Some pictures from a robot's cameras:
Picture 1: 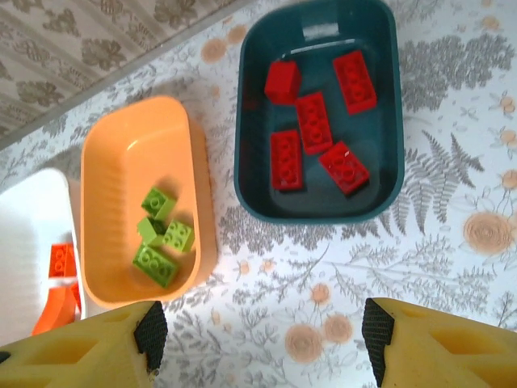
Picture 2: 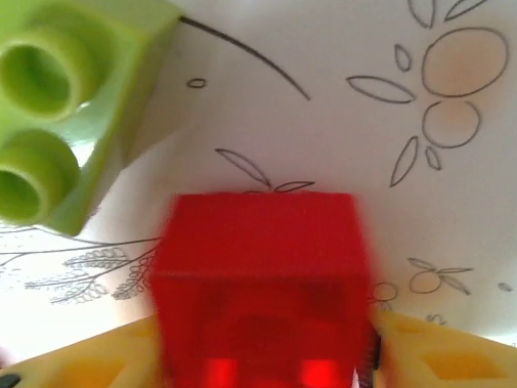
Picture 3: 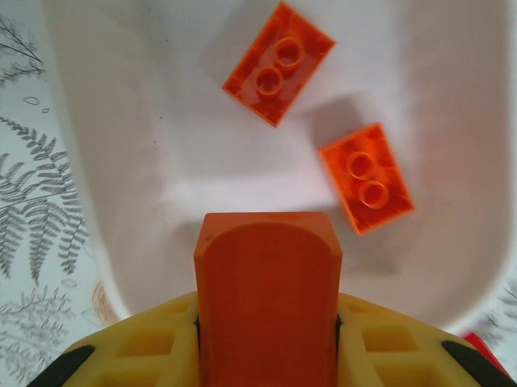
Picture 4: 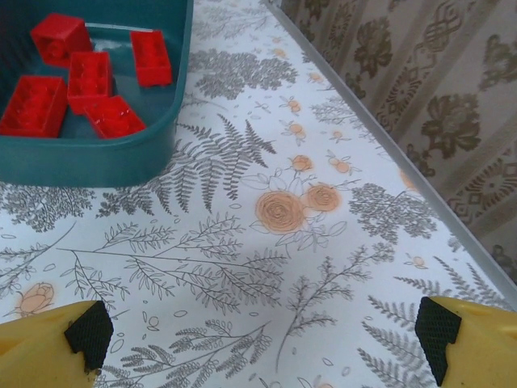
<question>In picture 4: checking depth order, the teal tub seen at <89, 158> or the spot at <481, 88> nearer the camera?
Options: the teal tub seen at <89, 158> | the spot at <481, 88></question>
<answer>the teal tub seen at <89, 158></answer>
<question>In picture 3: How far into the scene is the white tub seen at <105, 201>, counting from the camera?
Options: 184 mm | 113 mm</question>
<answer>184 mm</answer>
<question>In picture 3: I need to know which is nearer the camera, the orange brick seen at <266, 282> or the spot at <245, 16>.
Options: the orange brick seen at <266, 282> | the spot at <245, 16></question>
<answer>the orange brick seen at <266, 282></answer>
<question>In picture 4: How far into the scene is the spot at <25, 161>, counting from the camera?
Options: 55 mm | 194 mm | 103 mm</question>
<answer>194 mm</answer>
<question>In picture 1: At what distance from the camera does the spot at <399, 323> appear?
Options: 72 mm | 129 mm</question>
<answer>72 mm</answer>
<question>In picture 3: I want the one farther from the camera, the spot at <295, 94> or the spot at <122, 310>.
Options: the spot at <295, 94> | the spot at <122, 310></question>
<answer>the spot at <122, 310></answer>
